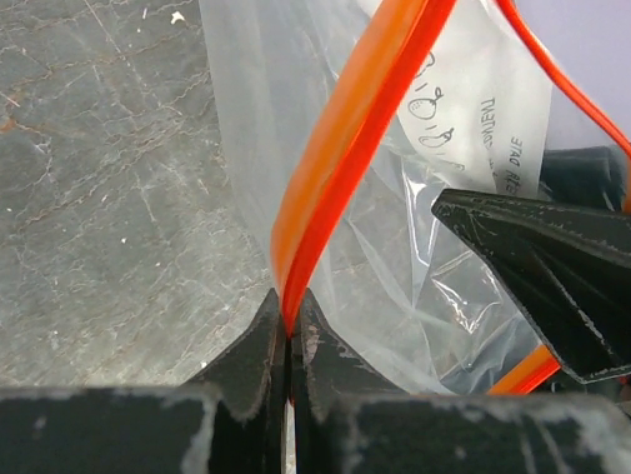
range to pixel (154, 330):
296 mm.
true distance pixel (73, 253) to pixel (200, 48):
163 mm.
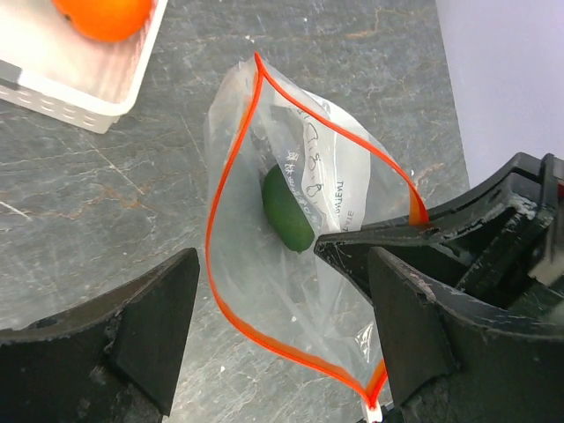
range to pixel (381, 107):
546 mm.
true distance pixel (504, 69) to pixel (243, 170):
575 mm.
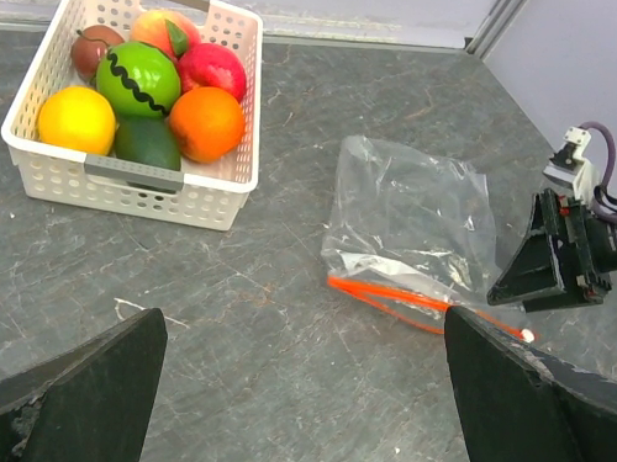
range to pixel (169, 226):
481 mm.
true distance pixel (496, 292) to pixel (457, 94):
459 mm.
